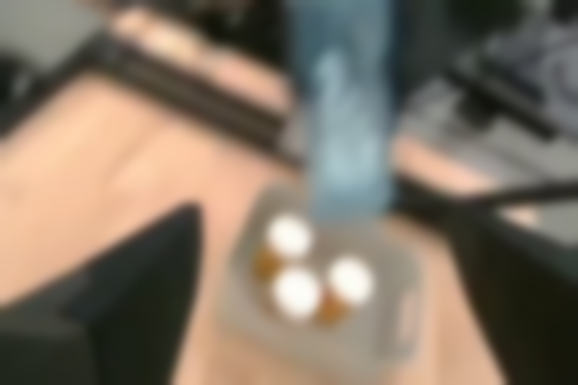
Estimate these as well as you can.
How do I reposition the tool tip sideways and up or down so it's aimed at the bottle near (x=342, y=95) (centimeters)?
Right: 0.3 cm, then up: 2.7 cm
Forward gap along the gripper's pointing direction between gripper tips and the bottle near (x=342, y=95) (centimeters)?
1.5 cm
